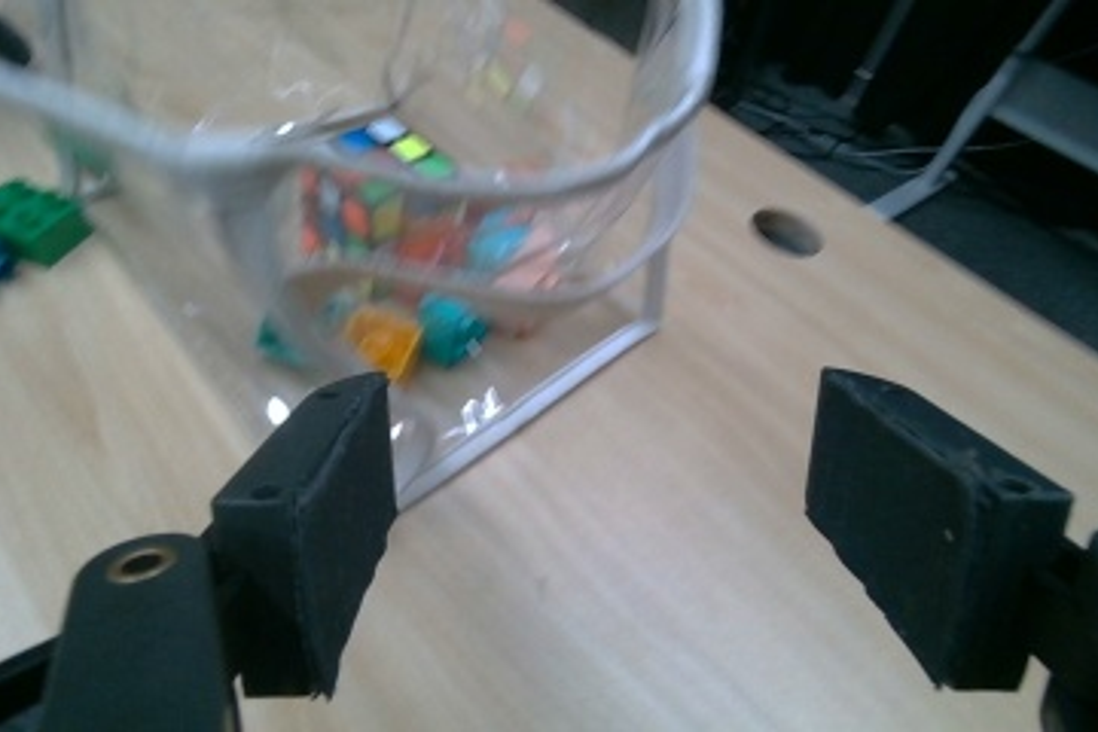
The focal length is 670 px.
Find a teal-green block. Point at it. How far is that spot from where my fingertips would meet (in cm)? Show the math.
Where the fingertips would meet: at (597, 405), depth ~ 11.2 cm
Teal-green block: at (32, 218), depth ~ 29.4 cm
Ahead = object depth - fingertip depth = 29.4 - 11.2 = 18.2 cm
Right of the fingertips ~ -23.8 cm
Down from the fingertips ~ -7.3 cm
Distance = sqrt(ahead**2 + right**2 + down**2) = sqrt(18.2**2 + (-23.8)**2 + (-7.3)**2) = 30.8 cm
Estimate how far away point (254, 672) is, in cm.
6.7
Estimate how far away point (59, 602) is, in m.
0.222
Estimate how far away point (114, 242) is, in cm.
32.5
